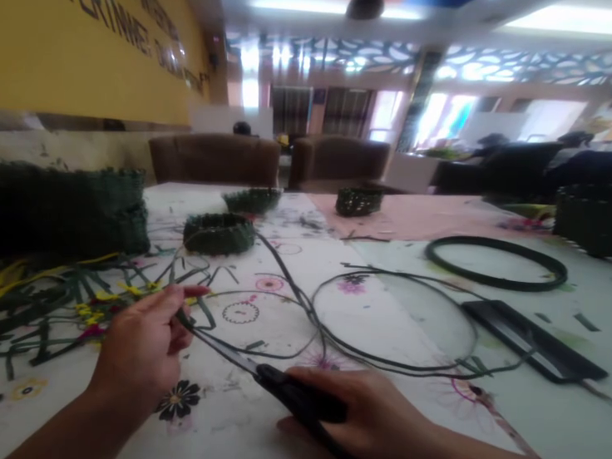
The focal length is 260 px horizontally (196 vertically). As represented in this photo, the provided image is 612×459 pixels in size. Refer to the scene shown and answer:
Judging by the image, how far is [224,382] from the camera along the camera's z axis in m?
0.257

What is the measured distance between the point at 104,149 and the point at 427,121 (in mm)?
6964

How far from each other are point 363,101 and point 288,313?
6.511m

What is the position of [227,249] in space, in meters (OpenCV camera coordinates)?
(-0.177, 0.059, 0.563)

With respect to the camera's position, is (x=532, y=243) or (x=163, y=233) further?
(x=532, y=243)

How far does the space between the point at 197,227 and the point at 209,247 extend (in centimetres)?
6.4

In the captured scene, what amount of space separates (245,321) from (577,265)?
31.60 inches

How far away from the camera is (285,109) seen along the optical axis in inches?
202.59

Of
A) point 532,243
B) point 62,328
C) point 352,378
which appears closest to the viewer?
point 352,378

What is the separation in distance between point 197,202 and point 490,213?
3.599ft

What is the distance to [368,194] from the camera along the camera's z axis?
926mm

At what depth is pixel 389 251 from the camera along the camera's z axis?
2.185ft

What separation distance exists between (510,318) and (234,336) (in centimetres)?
44.4

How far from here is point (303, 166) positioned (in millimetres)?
1736

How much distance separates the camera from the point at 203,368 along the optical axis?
0.891 ft

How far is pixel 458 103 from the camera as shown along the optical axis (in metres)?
6.350

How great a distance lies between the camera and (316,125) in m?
5.152

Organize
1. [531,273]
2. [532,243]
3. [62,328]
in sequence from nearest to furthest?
[62,328] < [531,273] < [532,243]

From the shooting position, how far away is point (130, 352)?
0.160m

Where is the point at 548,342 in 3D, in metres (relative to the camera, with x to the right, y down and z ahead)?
(0.350, 0.218, 0.389)

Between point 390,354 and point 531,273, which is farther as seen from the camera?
point 531,273

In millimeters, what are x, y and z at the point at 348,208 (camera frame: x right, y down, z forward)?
(139, -91, 920)
